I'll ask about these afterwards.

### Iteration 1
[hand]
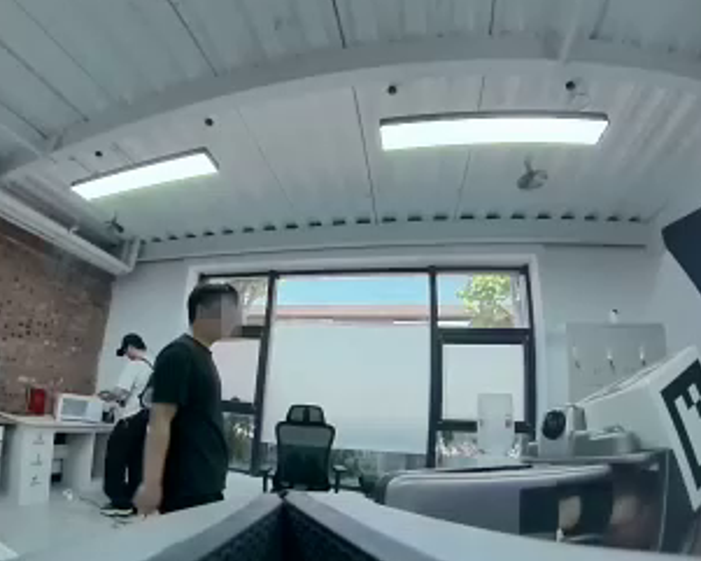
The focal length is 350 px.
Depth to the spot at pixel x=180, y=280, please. 3.65 meters.

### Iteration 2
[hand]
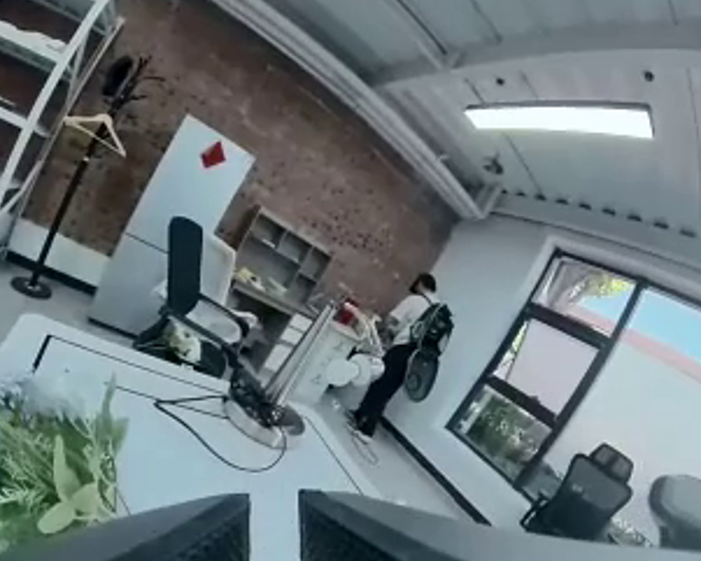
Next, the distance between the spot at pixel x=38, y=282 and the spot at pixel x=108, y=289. 0.53 meters.
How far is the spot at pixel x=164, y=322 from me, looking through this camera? 1.22 meters.
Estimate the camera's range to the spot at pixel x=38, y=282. 1.75 meters.
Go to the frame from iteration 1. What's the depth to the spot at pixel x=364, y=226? 3.43 meters.
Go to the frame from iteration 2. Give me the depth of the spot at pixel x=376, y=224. 3.63 meters.
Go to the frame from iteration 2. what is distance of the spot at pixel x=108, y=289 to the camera 1.88 meters.
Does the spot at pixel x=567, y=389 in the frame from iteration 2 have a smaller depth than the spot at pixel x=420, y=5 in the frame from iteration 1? Nope.
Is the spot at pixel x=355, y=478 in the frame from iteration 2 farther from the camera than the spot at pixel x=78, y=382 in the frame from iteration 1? Nope.
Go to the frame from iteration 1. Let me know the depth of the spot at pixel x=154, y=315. 3.53 meters.
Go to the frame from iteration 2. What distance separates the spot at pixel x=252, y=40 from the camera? 2.49 meters.
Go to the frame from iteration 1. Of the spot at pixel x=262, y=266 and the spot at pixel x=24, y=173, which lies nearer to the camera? The spot at pixel x=24, y=173.
